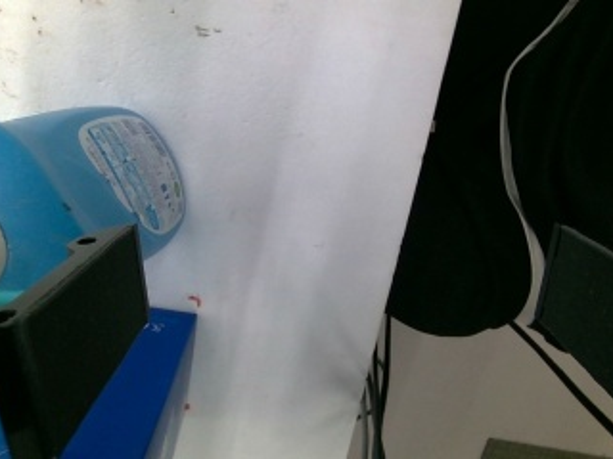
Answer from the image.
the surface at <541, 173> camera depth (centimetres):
37
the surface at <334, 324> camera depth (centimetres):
33
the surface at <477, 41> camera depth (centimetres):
37
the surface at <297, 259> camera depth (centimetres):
31
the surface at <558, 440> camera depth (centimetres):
122
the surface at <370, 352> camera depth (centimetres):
34
